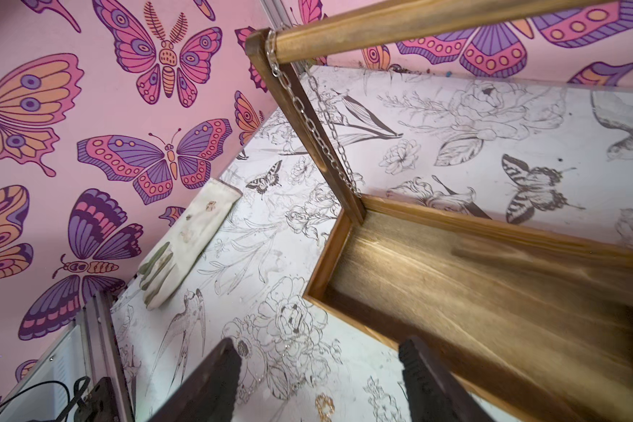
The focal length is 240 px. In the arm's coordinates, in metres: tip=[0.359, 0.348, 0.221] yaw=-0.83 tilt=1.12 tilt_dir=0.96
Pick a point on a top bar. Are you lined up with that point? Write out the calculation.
Top bar: at (393, 20)
Spot straight below the gripper: (403, 380)
Offset right in the image ≈ 0.057 m, after correcting for the viewing angle (in raw pixels, the point is left of the landing spot)
Offset up in the image ≈ 0.124 m
Image right, in the arm's axes = (cos(yaw), sin(yaw)) = (cos(-0.83), sin(-0.83)) = (0.675, -0.738)
Image up, in the arm's axes = (-sin(yaw), cos(yaw)) = (0.738, 0.675)
Move = offset right * image right + offset up * image up = 0.057 * (0.675, -0.738) + 0.124 * (0.738, 0.675) = (0.130, 0.042) m
Target = tip + move = (0.359, 0.348) + (0.130, 0.042) = (0.489, 0.390) m
Length of the move = sqrt(0.130^2 + 0.042^2) = 0.137 m
Lined up (within 0.02 m)? 0.137 >= 0.02, so no
